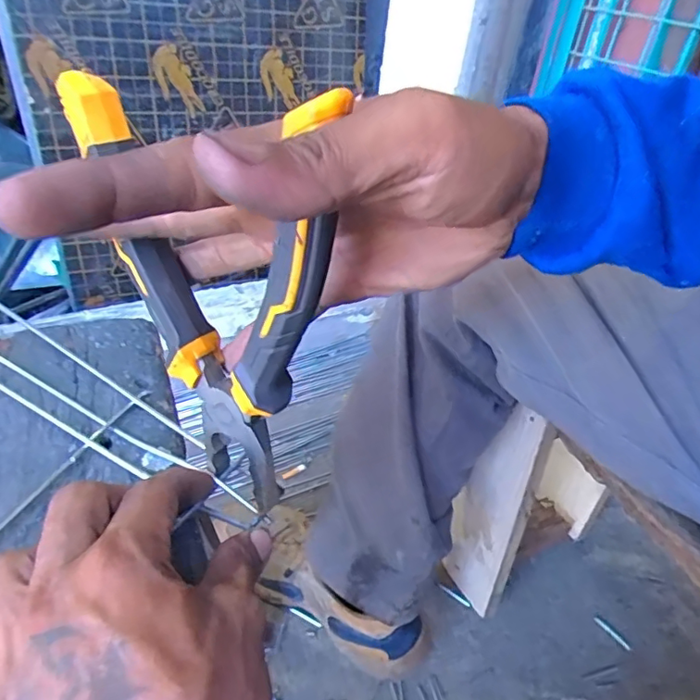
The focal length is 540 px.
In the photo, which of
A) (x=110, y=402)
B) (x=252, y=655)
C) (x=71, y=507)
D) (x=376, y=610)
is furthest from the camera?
(x=376, y=610)

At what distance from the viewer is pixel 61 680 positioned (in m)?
0.154

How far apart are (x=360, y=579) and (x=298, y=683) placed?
15.2 centimetres

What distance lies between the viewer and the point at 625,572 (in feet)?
2.292

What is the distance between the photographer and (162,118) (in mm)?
882

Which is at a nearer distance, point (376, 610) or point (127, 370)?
point (127, 370)

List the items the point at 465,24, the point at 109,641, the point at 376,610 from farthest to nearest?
the point at 465,24 > the point at 376,610 > the point at 109,641

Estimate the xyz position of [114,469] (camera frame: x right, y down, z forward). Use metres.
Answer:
(-0.119, 0.061, 0.274)

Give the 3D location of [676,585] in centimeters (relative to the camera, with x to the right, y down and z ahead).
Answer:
(41.0, 29.6, 68.1)

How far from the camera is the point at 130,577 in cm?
17.4

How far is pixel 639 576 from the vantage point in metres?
0.693

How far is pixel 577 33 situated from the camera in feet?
2.605

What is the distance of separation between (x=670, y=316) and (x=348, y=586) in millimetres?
380

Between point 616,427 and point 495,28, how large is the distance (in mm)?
641

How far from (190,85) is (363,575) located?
31.10 inches

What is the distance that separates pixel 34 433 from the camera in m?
0.290

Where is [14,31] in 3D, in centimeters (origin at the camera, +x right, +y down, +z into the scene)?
(-47.5, -45.0, 76.6)

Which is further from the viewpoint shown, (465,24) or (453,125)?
(465,24)

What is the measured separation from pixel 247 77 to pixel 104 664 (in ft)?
3.105

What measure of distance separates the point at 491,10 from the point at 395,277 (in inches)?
27.24

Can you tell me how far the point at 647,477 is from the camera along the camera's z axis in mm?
297

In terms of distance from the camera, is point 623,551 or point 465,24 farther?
point 465,24

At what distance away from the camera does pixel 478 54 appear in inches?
29.95
